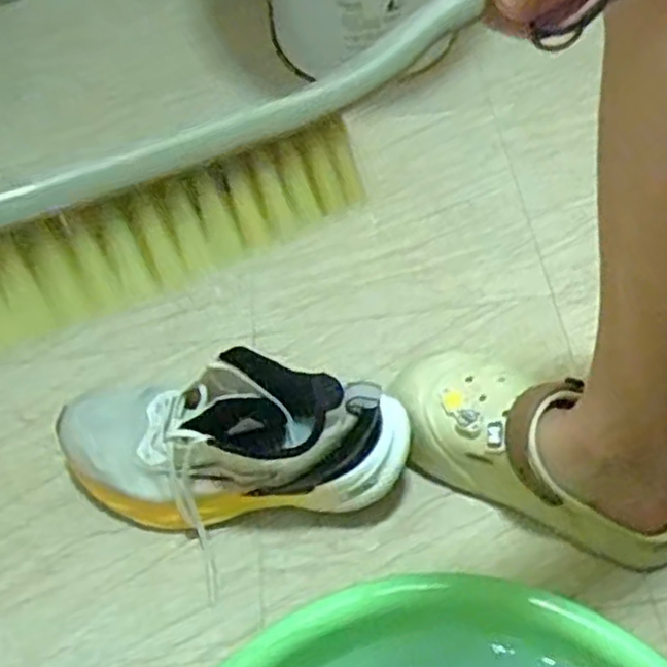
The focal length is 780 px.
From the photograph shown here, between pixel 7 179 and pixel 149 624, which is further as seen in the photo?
pixel 7 179

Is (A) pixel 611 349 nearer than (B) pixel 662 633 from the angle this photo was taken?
Yes

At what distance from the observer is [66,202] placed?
13.2cm

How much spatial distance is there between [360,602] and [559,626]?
4.83 inches

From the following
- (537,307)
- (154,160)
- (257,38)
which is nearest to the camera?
(154,160)

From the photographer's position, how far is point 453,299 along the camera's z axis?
29.73 inches

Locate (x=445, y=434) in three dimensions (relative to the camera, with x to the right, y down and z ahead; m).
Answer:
(0.089, 0.080, 0.617)

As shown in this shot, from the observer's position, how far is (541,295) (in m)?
0.757

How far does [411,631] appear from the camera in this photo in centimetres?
48.7

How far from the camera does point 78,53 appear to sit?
1.083m

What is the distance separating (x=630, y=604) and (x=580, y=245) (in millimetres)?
358

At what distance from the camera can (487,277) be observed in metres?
0.773

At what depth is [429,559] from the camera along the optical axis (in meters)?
0.618

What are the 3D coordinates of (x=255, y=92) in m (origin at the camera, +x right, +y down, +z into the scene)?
(-0.104, -0.324, 1.041)

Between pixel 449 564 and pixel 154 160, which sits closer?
pixel 154 160

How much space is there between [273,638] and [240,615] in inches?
5.73

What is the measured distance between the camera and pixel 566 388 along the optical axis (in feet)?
1.947

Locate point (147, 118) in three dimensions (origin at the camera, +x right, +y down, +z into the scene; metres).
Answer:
(-0.232, -0.269, 0.978)

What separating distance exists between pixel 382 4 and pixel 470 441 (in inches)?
21.47

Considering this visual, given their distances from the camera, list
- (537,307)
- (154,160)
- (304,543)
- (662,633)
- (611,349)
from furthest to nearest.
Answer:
(537,307) → (304,543) → (662,633) → (611,349) → (154,160)

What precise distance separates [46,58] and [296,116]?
1068mm

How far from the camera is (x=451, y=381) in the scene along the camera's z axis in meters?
0.632

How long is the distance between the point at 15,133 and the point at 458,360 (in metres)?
0.682
